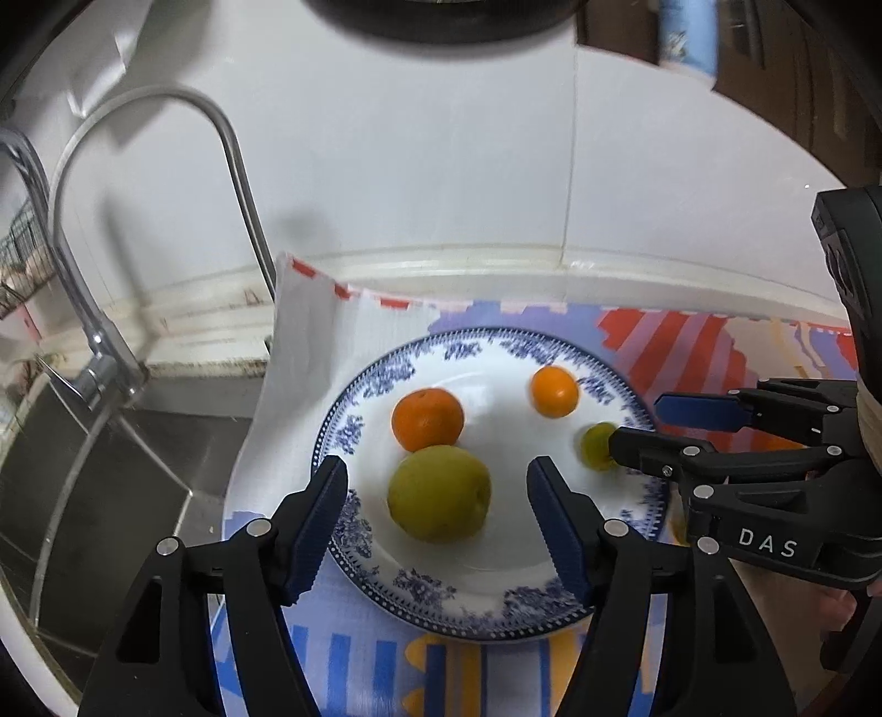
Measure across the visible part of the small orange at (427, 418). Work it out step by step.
True size ~ 4.1 cm
Edges: (391, 425), (463, 412)
Size in pixels = sqrt((463 - 391)**2 + (425 - 412)**2) = 73 px
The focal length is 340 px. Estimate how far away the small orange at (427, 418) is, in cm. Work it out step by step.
Depth = focal length * true size / size in pixels = 340 * 4.1 / 73 = 19.1 cm
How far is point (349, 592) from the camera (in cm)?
14.5
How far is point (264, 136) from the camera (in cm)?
20.5
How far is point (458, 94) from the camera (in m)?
0.187
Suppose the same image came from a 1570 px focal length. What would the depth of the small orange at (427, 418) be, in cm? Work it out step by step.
Depth = focal length * true size / size in pixels = 1570 * 4.1 / 73 = 88.2 cm
